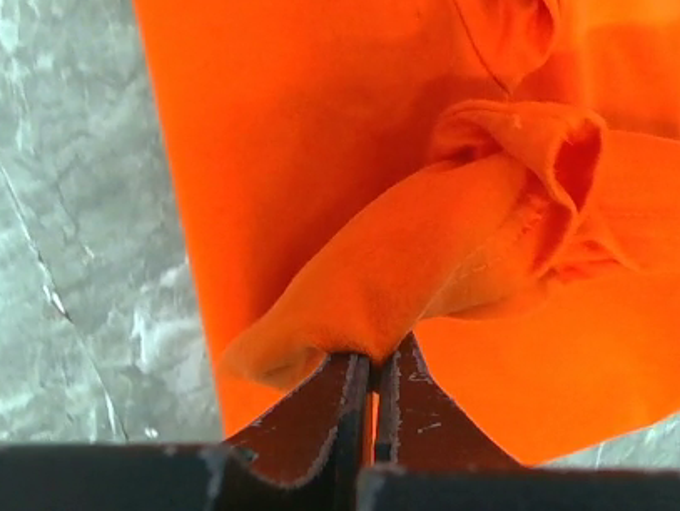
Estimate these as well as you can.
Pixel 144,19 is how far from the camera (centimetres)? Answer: 17.4 centimetres
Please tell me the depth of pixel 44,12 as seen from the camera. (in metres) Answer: 0.170 metres
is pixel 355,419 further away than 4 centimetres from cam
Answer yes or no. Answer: Yes
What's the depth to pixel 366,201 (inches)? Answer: 8.3 inches
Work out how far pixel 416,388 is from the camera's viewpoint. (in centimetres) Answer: 10.1 centimetres
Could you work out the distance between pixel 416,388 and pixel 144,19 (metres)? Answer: 0.126 metres
